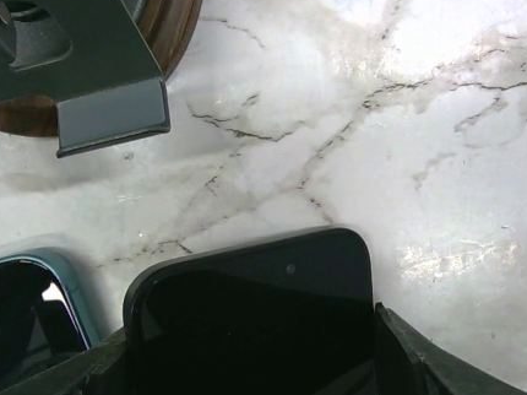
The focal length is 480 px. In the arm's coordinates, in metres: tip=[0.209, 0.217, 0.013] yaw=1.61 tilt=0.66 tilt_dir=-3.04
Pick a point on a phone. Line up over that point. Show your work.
Phone: pixel (251, 336)
Going straight down, the gripper lands at: (269, 322)
Offset right in the image ~ -0.003 m
Offset up in the image ~ 0.002 m
Image right, in the arm's axes = (cos(yaw), sin(yaw)) = (cos(1.61), sin(1.61)) = (-0.039, 0.999)
Image up, in the arm's axes = (-sin(yaw), cos(yaw)) = (-0.999, -0.039)
Move = offset right * image right + offset up * image up = -0.003 * (-0.039, 0.999) + 0.002 * (-0.999, -0.039) = (-0.002, -0.003) m
Target = tip + move = (0.209, 0.217) + (-0.002, -0.003) = (0.207, 0.214) m
Length of the move = sqrt((-0.002)**2 + (-0.003)**2) = 0.004 m
Lined up to begin with (within 0.02 m)? 0.004 < 0.02, so yes
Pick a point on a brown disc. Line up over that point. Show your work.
Brown disc: pixel (172, 5)
Going straight down, the gripper lands at: (269, 322)
Offset right in the image ~ -0.022 m
Offset up in the image ~ 0.090 m
Image right, in the arm's axes = (cos(yaw), sin(yaw)) = (cos(1.61), sin(1.61)) = (-0.039, 0.999)
Image up, in the arm's axes = (-sin(yaw), cos(yaw)) = (-0.999, -0.039)
Move = offset right * image right + offset up * image up = -0.022 * (-0.039, 0.999) + 0.090 * (-0.999, -0.039) = (-0.089, -0.025) m
Target = tip + move = (0.209, 0.217) + (-0.089, -0.025) = (0.120, 0.192) m
Length of the move = sqrt((-0.089)**2 + (-0.025)**2) = 0.092 m
Lined up to begin with (within 0.02 m)? 0.092 >= 0.02, so no
